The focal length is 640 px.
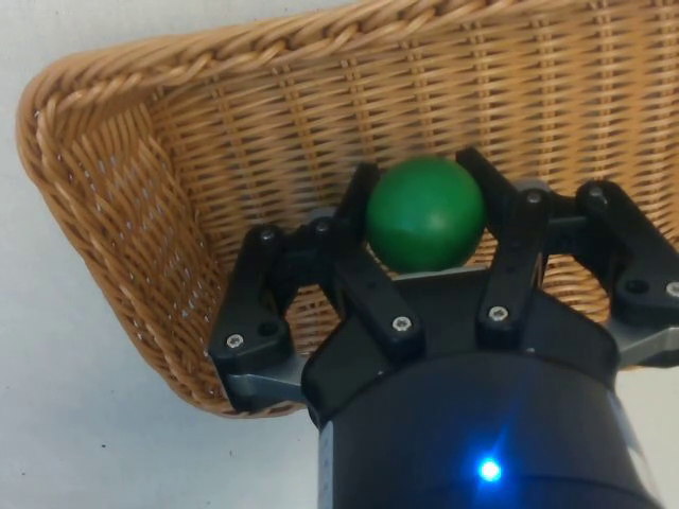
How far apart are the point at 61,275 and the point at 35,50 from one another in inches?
4.82

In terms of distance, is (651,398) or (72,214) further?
(651,398)

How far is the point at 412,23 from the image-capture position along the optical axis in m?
0.198

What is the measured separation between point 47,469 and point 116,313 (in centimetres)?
24.4

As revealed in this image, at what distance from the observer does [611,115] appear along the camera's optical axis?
27.4 centimetres

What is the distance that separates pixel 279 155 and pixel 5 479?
0.342m

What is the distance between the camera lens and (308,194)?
29.4 centimetres

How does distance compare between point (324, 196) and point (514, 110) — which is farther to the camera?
point (324, 196)

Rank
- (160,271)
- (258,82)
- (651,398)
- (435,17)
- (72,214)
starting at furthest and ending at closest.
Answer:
(651,398), (160,271), (258,82), (72,214), (435,17)

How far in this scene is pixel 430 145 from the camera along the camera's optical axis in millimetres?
281

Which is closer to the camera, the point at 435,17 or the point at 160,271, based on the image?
the point at 435,17

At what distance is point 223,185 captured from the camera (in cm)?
29.0

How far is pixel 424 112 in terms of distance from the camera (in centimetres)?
27.2

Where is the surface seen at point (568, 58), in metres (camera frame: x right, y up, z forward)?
(0.090, 0.083, 0.259)

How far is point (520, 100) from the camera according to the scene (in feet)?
0.883

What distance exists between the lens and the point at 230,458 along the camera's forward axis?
0.448 metres

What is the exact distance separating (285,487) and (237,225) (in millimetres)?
245

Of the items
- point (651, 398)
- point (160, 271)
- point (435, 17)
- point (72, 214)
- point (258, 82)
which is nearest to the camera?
point (435, 17)

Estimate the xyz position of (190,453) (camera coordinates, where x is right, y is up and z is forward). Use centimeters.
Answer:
(-10.3, -12.8, 44.3)

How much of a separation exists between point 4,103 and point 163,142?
7.1cm

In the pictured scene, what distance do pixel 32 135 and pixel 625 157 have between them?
0.238 metres

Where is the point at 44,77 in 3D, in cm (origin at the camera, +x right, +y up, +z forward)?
(-9.5, 6.0, 20.8)

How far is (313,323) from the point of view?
32.8 cm
